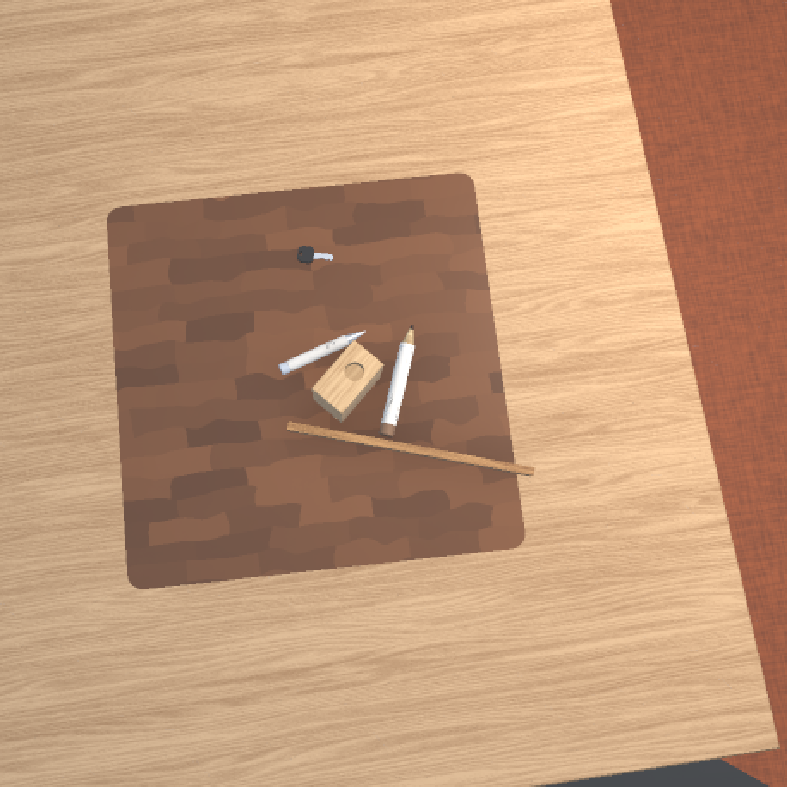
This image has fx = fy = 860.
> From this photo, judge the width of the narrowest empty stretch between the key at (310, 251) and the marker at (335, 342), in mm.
about 85 millimetres
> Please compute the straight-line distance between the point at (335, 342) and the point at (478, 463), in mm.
about 193 millimetres
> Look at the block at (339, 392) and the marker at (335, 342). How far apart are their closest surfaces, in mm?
about 9 millimetres
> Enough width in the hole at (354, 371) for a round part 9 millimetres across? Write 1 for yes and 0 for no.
1
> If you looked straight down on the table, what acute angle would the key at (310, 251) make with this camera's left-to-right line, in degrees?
about 7 degrees
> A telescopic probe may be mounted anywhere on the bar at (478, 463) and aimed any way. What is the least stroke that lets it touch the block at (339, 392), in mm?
about 11 millimetres
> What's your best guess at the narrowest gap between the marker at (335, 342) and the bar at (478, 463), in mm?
about 51 millimetres
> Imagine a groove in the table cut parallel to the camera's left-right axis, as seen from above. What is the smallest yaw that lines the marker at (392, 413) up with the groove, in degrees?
about 77 degrees
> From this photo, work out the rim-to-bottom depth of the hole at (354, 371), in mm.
about 11 millimetres
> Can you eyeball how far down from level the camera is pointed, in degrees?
about 80 degrees
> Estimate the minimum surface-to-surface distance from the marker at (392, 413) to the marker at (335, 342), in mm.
about 39 millimetres
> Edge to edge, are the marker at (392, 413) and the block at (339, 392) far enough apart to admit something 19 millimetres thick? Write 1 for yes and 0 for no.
0
